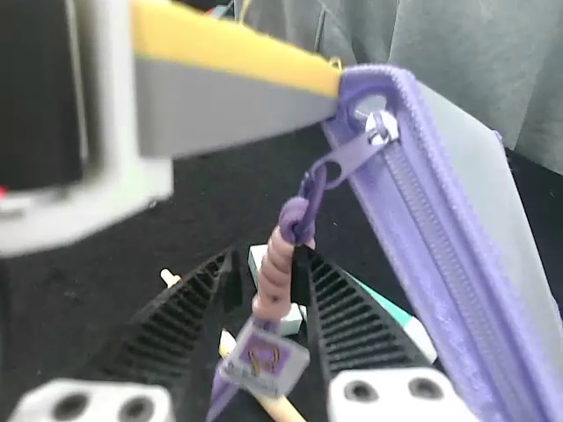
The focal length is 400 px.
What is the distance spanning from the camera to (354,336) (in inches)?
3.56

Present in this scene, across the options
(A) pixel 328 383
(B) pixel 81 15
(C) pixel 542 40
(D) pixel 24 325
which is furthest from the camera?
(C) pixel 542 40

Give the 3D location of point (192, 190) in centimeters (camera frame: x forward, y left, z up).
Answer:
(33.4, 7.1, 1.5)

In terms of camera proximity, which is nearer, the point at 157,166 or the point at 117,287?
the point at 157,166

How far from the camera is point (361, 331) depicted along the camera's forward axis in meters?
0.09

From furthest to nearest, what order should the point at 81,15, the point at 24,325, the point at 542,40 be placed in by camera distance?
1. the point at 542,40
2. the point at 24,325
3. the point at 81,15

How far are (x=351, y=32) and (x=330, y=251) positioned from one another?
0.37m

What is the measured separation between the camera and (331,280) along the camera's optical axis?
4.47 inches

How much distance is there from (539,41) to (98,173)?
0.49 m

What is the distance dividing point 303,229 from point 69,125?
0.08 metres

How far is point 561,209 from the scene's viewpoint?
13.98 inches

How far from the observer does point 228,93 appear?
72 mm

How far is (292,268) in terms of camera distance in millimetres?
126

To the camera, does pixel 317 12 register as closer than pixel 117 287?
No

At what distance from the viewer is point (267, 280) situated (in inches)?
5.23

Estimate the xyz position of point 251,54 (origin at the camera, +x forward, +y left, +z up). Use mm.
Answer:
(74, 5, 29)

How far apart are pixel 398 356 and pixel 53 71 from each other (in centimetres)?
8.1

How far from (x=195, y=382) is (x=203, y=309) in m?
0.02

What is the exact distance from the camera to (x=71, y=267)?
261mm

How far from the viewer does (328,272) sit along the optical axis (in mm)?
114

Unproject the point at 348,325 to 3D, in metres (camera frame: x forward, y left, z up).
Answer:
(0.094, -0.017, -0.028)

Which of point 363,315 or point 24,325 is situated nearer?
point 363,315

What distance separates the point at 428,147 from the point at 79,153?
89 mm
